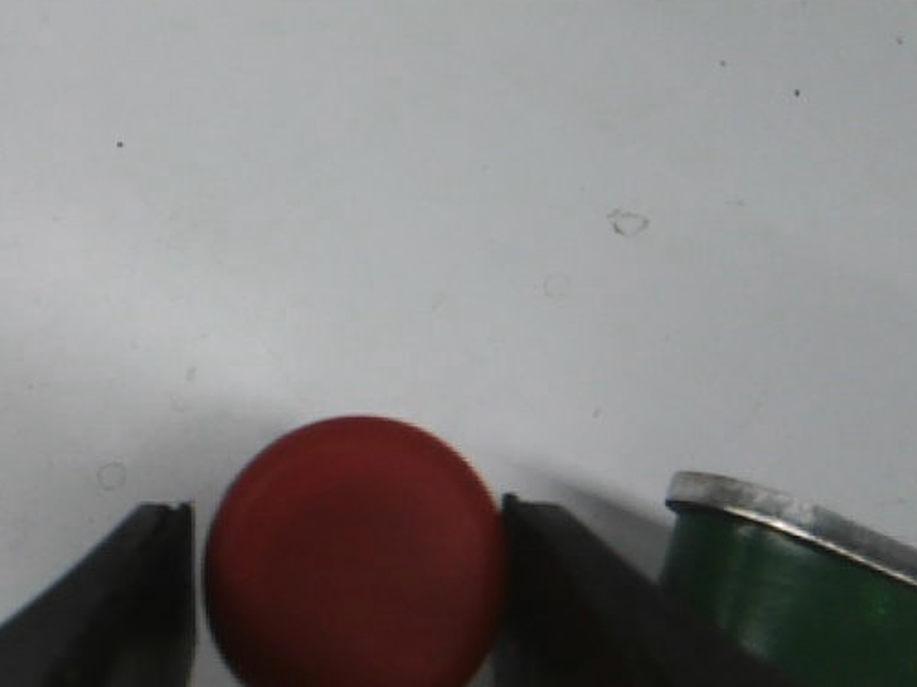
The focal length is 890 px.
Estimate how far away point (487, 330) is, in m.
0.20
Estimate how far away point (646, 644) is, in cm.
8.3
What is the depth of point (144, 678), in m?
0.10
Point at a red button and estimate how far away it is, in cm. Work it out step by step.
Location: (358, 560)
Opposite edges: (205, 574), (504, 574)
Apparent size = 504 - 205 = 299 px
Physical size ≈ 3.8 cm
Depth = focal length × physical size / apparent size = 890 × 3.8 / 299 = 11.3 cm
